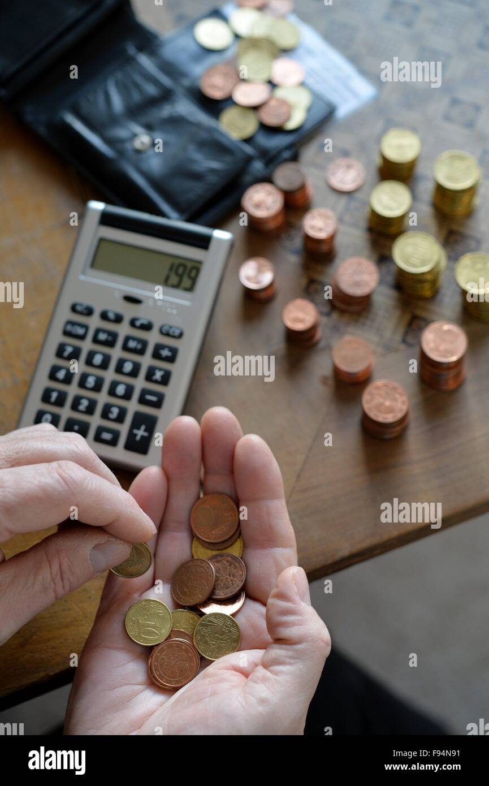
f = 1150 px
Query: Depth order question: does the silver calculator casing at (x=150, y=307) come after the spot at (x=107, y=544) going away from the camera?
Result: Yes.
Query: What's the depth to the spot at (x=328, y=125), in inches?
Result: Approximately 21.4in.
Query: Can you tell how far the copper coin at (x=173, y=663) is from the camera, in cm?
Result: Approximately 43.3cm.
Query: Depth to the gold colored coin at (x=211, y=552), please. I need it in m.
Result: Approximately 0.457m.
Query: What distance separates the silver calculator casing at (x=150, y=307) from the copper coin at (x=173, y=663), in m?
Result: Approximately 0.151m.
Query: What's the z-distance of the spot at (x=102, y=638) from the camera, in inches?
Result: Approximately 17.1in.
